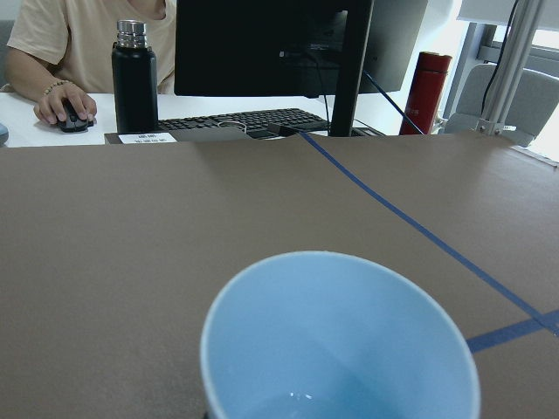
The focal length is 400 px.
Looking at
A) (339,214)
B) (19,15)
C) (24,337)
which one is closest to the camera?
(24,337)

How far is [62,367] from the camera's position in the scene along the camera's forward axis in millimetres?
213

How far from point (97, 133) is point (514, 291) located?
78.2 cm

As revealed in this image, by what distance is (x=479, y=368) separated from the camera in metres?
0.245

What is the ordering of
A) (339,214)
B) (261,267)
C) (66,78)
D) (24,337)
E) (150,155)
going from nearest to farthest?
(261,267) → (24,337) → (339,214) → (150,155) → (66,78)

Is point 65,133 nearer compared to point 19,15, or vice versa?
point 65,133

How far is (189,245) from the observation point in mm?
328

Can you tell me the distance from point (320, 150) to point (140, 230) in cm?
31.0

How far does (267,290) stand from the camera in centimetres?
17.6

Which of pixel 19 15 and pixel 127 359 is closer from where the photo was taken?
pixel 127 359

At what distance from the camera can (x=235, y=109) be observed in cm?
104.1

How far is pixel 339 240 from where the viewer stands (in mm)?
361

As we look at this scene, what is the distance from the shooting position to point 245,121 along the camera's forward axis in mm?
943

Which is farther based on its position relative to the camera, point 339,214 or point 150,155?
point 150,155

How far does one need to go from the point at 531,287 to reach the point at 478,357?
0.115m

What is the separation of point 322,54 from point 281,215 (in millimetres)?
440

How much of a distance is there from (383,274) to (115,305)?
0.575ft

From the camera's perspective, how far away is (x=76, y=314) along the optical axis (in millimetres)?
248

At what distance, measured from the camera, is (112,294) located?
26.7 centimetres

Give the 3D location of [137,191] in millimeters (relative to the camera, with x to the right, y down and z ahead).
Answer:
(-142, -16, 402)

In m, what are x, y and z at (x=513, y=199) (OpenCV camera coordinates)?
(0.287, -0.010, 0.494)

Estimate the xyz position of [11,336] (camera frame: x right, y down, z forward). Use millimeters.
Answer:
(-152, 73, 227)

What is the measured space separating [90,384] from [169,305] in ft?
0.224
